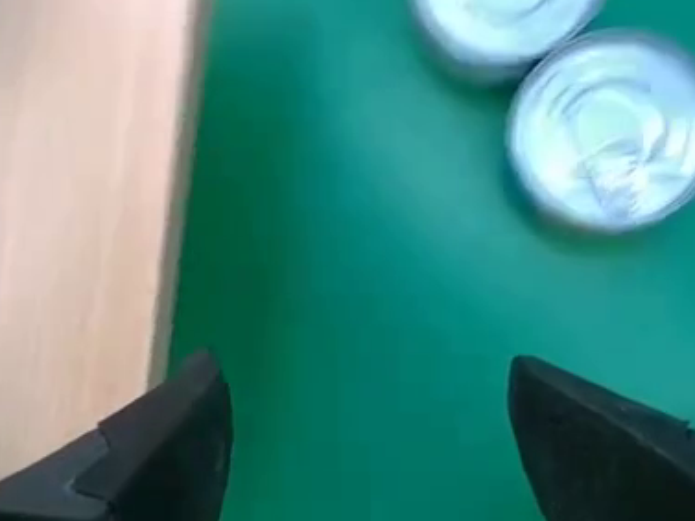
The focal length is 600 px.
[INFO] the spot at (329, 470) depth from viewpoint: 0.294m
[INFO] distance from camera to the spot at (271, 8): 0.322m
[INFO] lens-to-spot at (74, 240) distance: 0.165m
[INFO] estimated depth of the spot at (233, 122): 0.319m
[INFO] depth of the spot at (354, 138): 0.309m
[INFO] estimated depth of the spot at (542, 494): 0.095m
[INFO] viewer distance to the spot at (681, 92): 0.254m
